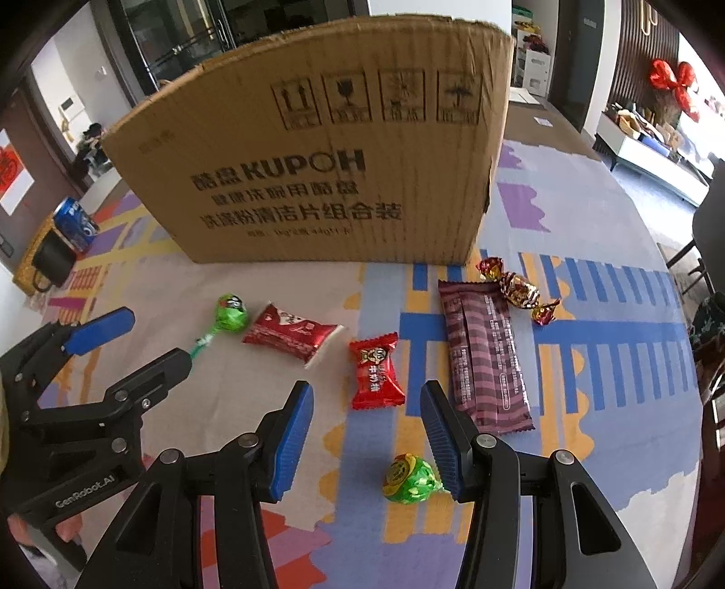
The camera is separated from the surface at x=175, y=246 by nine inches.
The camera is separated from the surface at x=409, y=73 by three inches.
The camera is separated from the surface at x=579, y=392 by five inches.
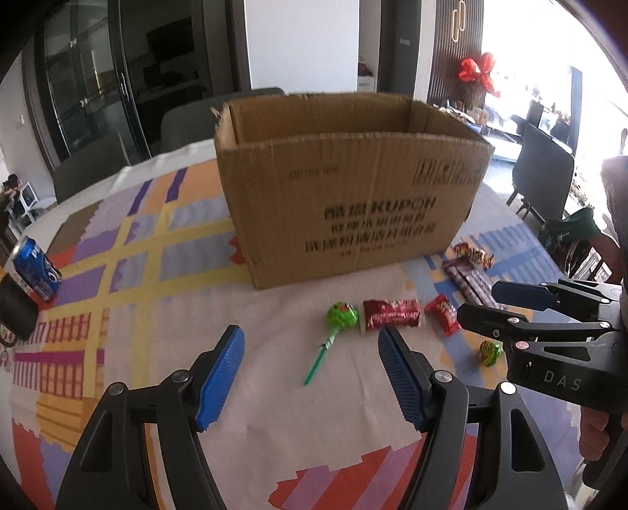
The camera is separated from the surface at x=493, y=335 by four inches.
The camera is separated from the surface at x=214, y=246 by eleven inches.
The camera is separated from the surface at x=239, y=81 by thirty-seven inches.
